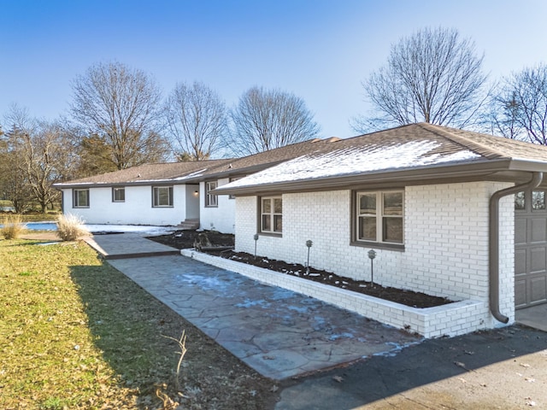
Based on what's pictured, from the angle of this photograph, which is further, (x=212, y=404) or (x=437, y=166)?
(x=437, y=166)

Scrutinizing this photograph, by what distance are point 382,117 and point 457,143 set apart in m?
21.9

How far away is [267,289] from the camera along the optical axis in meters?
6.93

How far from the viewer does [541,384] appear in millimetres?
3268

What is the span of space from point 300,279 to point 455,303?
2.64m

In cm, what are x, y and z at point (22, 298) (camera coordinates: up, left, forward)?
(-151, 403, 583)

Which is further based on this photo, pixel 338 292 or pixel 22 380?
pixel 338 292

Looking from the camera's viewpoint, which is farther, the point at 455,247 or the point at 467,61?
the point at 467,61

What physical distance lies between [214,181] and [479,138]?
12.2 meters

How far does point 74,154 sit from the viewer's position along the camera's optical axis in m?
29.5

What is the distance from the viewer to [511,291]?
5086 millimetres

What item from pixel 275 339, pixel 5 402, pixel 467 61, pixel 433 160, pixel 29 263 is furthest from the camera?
pixel 467 61

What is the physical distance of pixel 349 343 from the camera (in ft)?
13.6

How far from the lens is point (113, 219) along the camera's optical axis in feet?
70.2

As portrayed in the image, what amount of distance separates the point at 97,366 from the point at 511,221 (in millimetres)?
5466

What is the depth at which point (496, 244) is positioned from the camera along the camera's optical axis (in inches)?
188

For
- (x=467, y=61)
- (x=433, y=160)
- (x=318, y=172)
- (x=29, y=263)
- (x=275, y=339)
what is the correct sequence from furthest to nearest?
(x=467, y=61) > (x=29, y=263) > (x=318, y=172) > (x=433, y=160) > (x=275, y=339)

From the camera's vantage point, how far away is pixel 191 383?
10.4 feet

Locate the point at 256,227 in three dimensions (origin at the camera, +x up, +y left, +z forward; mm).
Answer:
(-617, 454, 9867)

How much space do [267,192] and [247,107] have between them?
2603 centimetres

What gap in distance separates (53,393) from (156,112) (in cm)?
3066

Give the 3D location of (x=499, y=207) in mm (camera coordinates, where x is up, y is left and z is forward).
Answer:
(-29, -3115, 4992)

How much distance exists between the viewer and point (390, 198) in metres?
6.41
